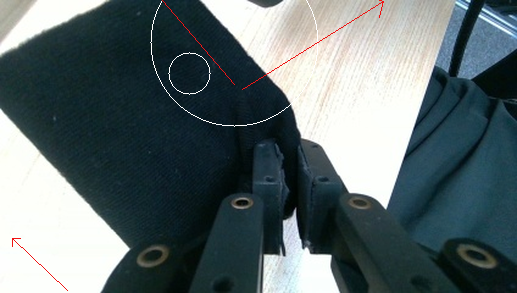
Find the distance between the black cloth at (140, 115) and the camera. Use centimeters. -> 7.3 cm
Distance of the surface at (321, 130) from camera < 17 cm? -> Yes
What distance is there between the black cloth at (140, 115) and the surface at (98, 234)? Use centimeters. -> 6.9 cm
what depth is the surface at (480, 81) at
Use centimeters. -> 34.1 cm
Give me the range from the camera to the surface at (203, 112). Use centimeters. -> 8.2 cm
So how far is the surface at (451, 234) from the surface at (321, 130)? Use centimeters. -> 13.7 cm
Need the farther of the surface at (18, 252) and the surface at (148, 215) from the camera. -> The surface at (18, 252)
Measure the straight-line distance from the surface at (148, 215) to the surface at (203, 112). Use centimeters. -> 3.4 cm
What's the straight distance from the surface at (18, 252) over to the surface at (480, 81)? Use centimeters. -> 46.8 cm
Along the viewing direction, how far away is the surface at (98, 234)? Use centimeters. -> 11.1 cm
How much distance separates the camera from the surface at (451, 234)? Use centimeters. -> 18.6 cm
